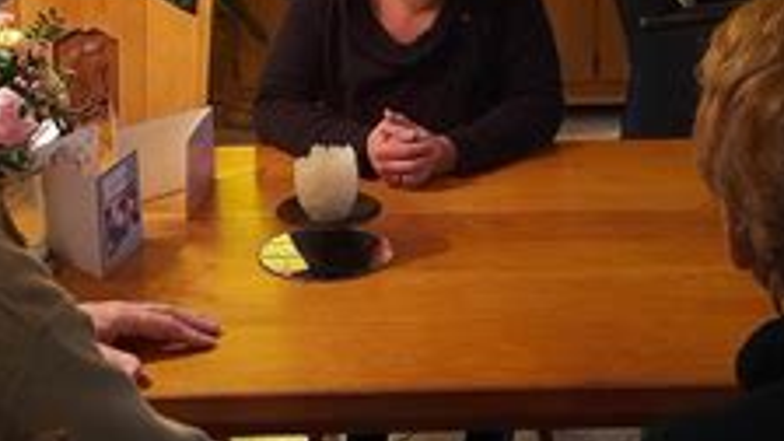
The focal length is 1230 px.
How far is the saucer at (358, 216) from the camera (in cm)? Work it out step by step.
Edges: (275, 211), (381, 208)
Actual size ≈ 14.5 cm
Size in pixels = √((381 - 275)² + (211 - 208)²) = 106 px
Depth = focal length · actual size / size in pixels = 1230 · 14.5 / 106 = 168.3 cm
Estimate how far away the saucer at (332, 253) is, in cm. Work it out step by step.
Edges: (258, 253), (392, 253)
Actual size ≈ 16.5 cm
Size in pixels = 392 - 258 = 134 px
Depth = focal length · actual size / size in pixels = 1230 · 16.5 / 134 = 151.5 cm
